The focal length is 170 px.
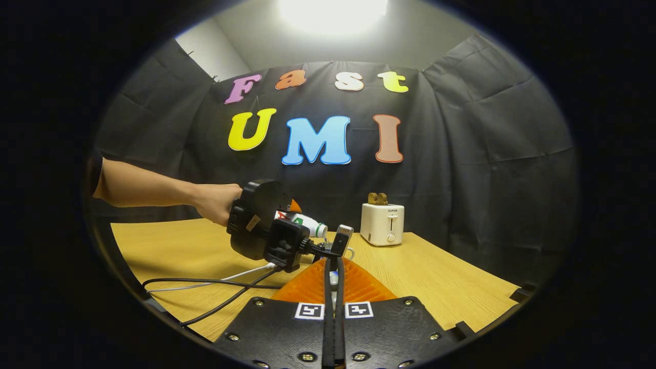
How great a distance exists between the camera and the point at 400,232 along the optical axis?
0.525 meters

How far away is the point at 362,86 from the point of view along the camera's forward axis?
0.845 m

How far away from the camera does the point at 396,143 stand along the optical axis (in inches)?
31.10

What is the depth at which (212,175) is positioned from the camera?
80.1cm

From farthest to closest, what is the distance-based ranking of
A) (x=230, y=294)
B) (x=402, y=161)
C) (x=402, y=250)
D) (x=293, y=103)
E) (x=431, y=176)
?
(x=293, y=103), (x=402, y=161), (x=431, y=176), (x=402, y=250), (x=230, y=294)

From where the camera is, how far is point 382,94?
0.820 m

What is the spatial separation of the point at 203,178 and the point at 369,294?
3.595 ft

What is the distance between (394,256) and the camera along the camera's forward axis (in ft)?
1.385

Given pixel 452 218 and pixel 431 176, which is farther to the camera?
pixel 431 176

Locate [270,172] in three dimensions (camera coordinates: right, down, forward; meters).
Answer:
(-0.317, -0.096, 0.827)

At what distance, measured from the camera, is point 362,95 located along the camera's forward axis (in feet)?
2.738

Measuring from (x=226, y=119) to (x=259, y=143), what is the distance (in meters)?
0.397

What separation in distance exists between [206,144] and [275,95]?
0.600 metres

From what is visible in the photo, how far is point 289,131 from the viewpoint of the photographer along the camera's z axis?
32.97 inches

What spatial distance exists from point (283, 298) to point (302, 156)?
2.617 feet

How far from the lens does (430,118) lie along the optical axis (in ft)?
2.375

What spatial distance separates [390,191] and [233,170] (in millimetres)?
889

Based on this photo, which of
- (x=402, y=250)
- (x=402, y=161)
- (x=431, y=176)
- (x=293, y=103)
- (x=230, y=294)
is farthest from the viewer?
(x=293, y=103)

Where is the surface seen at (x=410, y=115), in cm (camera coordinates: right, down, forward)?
(48.4, -49.4, 78.5)

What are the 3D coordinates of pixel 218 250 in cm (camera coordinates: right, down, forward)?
(-33.0, 20.8, 36.2)

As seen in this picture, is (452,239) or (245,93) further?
(245,93)

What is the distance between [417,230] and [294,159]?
2.517ft
